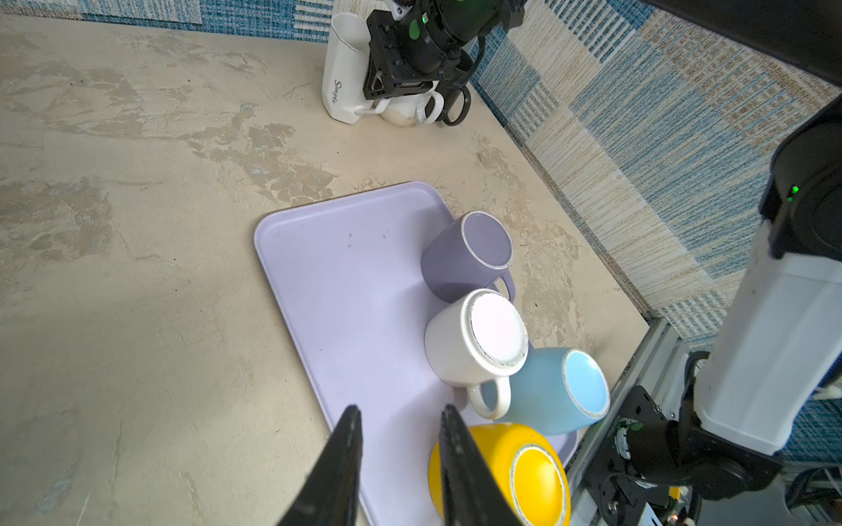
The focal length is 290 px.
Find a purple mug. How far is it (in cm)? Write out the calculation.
Location: (466, 258)
Opposite edges: (421, 258), (512, 255)
Size in the image = sqrt((512 - 421)^2 + (258 - 255)^2) = 91 px
Real size ≈ 11.0 cm
Distance = focal length * real size / size in the image = 290 * 11.0 / 91 = 35.1 cm
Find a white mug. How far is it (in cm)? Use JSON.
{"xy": [475, 336], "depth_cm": 27.7}
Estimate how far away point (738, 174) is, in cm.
45.6
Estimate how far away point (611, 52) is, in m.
0.530
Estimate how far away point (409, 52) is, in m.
0.307
